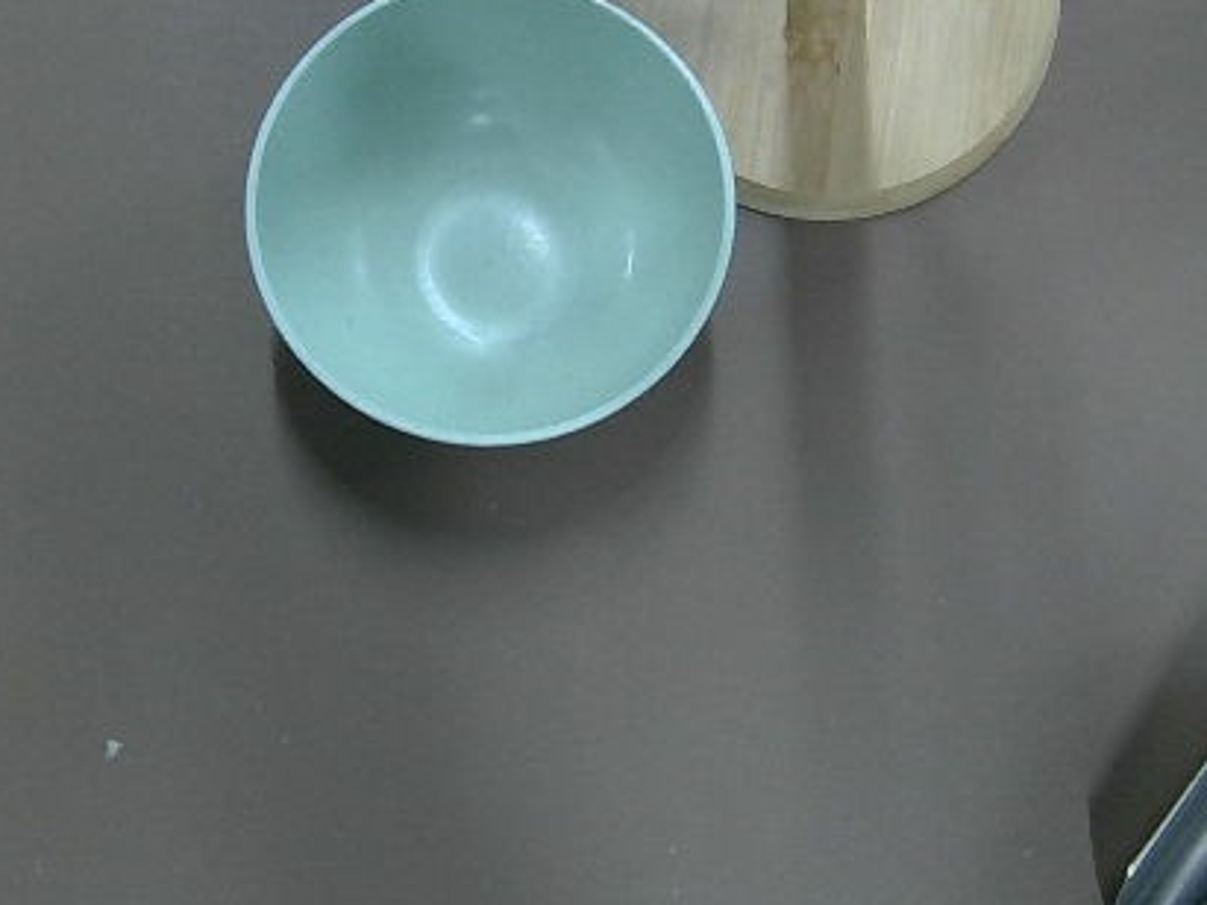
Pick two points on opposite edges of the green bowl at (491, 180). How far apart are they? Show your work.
Real span ≈ 13.4 cm
Edge pixels: (248, 210), (732, 210)
Apparent span = 732 - 248 = 484 px
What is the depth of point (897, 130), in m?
0.425
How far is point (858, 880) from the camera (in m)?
0.404
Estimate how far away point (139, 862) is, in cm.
40.4
